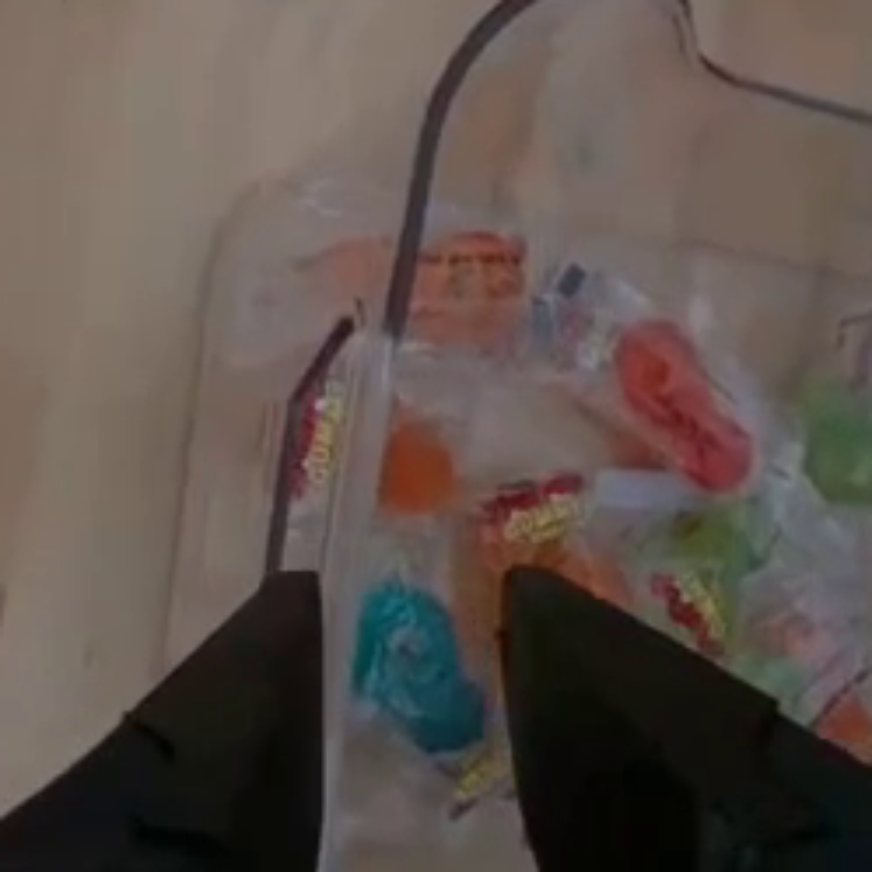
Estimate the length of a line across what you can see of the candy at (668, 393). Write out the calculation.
Physical span ≈ 4.8 cm
Edge pixels: (627, 328), (731, 490)
Span in the image = √((731 - 627)² + (490 - 328)²) = 193 px
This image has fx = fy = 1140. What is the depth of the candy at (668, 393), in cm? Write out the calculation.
Distance = focal length × physical span / span in the image = 1140 × 4.8 / 193 = 28.4 cm
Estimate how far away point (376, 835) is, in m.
0.26
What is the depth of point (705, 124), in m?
0.28
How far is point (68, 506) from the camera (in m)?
0.23
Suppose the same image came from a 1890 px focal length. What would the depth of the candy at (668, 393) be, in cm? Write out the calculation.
Distance = focal length × physical span / span in the image = 1890 × 4.8 / 193 = 47.0 cm
